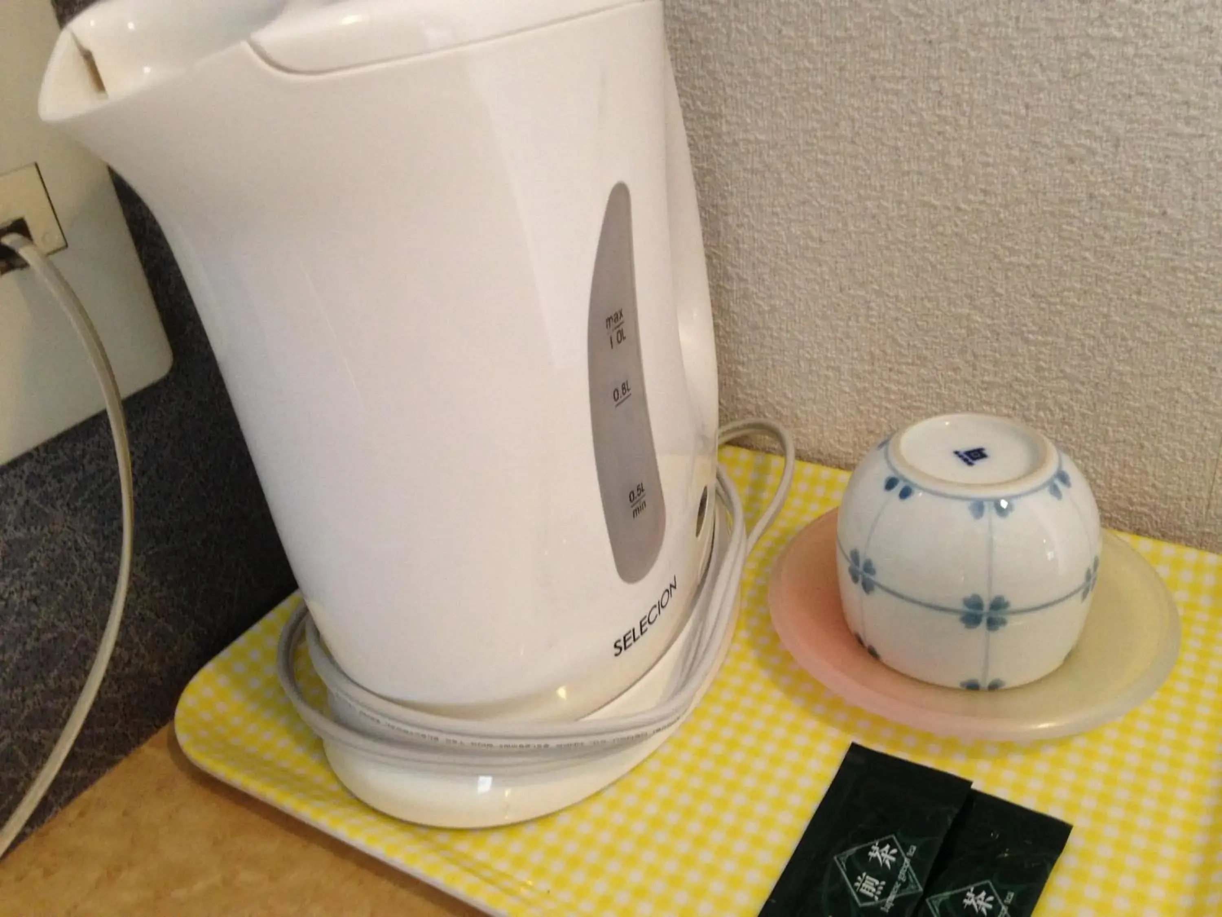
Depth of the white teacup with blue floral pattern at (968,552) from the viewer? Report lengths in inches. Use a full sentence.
From where the picture was taken, the white teacup with blue floral pattern at (968,552) is about 16.9 in away.
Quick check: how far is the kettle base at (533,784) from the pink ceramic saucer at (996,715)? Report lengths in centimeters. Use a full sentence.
Measured point to point, the kettle base at (533,784) and the pink ceramic saucer at (996,715) are 14.3 cm apart.
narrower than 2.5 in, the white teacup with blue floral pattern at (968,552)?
no
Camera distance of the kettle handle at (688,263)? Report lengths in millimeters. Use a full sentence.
The kettle handle at (688,263) is at a depth of 496 mm.
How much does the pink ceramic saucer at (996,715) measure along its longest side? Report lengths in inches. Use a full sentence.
The real-world length of the pink ceramic saucer at (996,715) comes to approximately 5.0 in.
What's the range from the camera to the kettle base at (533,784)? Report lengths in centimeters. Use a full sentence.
The distance from the camera to the kettle base at (533,784) is 45.2 cm.
